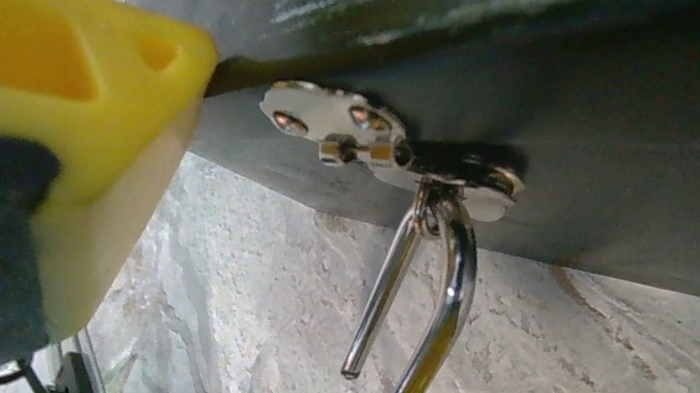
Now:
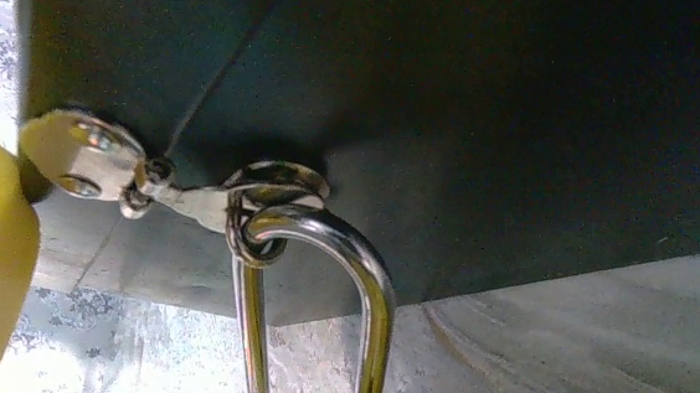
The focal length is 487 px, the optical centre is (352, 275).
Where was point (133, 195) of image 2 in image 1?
moved
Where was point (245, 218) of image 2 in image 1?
moved
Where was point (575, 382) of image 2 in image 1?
out of view
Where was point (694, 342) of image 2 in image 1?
out of view
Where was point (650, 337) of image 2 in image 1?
out of view
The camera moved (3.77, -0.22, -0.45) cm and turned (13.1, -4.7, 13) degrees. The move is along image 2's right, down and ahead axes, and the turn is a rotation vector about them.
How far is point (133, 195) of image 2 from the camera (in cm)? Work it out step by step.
In image 1: it moved, so can't triangulate
Depth by eye ~ 7.4 cm
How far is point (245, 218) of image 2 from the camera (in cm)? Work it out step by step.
In image 1: it moved, so can't triangulate
Depth by eye ~ 7.2 cm
